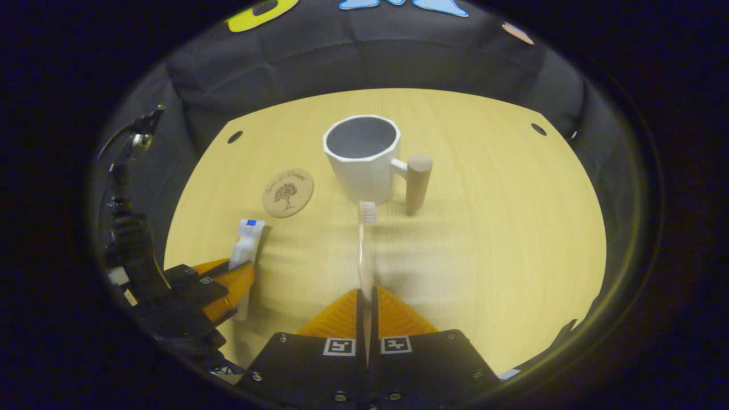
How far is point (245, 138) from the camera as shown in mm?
401

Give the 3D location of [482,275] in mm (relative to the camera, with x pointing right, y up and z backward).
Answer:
(153, -98, -188)

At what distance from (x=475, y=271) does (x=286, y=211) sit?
29.2 centimetres

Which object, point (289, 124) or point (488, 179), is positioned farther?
point (289, 124)

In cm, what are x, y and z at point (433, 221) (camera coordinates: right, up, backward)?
(9.2, -1.9, -23.3)

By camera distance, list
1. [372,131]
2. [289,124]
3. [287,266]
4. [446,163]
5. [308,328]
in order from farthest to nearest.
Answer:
[289,124] → [446,163] → [287,266] → [372,131] → [308,328]

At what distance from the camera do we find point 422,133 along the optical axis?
0.313 metres

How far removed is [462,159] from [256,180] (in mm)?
389

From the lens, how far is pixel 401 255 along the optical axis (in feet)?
0.722

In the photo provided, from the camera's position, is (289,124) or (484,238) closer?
(484,238)

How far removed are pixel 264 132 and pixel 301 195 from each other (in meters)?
0.286

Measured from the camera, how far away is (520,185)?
231mm

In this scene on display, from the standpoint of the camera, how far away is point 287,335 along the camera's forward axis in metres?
0.069

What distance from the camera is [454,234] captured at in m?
0.221

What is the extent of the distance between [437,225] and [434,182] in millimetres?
78

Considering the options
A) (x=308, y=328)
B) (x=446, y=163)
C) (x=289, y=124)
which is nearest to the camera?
(x=308, y=328)

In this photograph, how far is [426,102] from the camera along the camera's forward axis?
0.367 m

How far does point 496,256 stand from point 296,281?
279 mm

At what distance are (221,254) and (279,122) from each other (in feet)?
1.299

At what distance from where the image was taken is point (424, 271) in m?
0.206

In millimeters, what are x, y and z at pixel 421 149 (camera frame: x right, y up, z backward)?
(99, 119, -293)

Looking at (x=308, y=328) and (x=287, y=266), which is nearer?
(x=308, y=328)

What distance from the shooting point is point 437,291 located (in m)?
0.191
